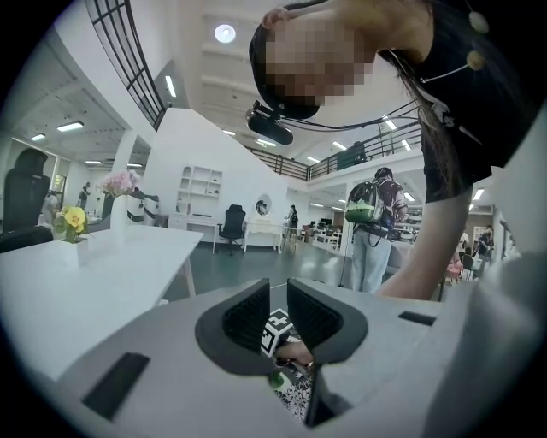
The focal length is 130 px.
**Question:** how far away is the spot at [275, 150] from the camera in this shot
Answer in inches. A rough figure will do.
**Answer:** 319

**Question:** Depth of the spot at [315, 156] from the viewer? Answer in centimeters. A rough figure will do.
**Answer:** 787

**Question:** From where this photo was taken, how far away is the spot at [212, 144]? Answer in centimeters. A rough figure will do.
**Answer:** 284

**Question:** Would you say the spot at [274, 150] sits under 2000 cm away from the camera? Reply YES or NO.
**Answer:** YES.

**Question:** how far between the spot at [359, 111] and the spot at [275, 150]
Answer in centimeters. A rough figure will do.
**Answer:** 556

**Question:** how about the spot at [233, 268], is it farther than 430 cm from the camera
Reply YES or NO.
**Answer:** NO.

